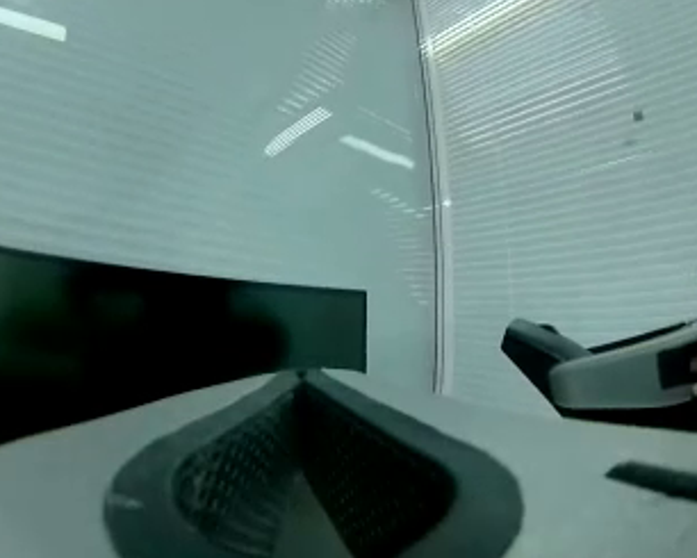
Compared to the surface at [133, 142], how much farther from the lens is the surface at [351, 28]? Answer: around 34.3 cm
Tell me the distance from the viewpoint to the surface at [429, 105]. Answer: around 95.1 cm
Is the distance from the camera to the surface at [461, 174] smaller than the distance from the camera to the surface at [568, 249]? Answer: no
